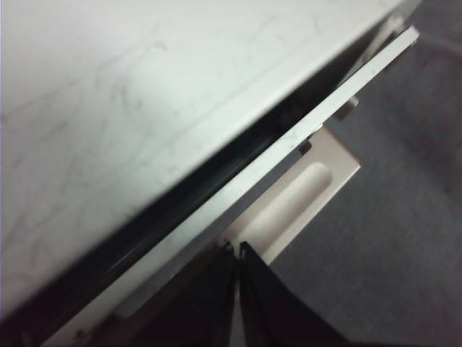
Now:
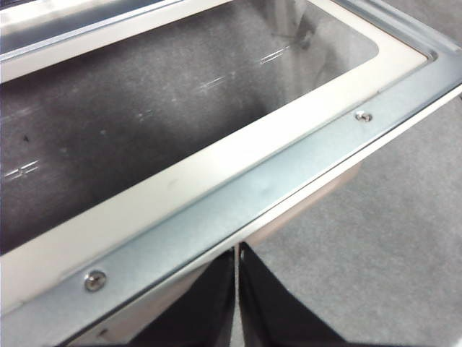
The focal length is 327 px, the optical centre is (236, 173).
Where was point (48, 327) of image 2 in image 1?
out of view
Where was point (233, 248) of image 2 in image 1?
on the gripper
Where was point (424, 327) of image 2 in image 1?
out of view
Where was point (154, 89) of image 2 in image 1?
hidden
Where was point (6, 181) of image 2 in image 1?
out of view
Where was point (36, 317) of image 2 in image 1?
out of view
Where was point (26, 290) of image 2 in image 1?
out of view
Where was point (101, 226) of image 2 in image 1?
out of view
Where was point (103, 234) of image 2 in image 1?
out of view
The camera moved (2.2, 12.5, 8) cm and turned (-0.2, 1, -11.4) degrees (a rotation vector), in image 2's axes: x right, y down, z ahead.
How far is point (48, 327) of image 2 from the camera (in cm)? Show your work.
Same point in image 1: out of view, so can't triangulate
Depth ~ 8.7 cm
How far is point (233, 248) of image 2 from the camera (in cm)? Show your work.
Same point in image 1: it moves with the camera, so can't triangulate
Depth ~ 11.1 cm
